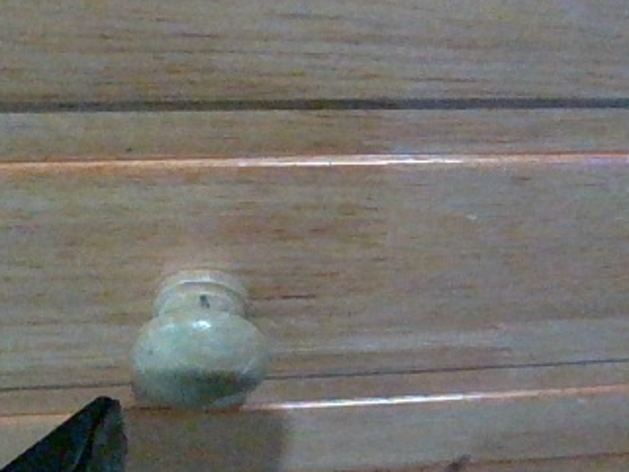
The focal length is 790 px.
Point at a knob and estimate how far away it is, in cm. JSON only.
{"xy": [200, 343], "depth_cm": 13.1}
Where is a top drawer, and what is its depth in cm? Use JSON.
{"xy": [561, 259], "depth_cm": 14.6}
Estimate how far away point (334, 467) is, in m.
0.193
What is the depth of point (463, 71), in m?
0.115
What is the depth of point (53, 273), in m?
0.134
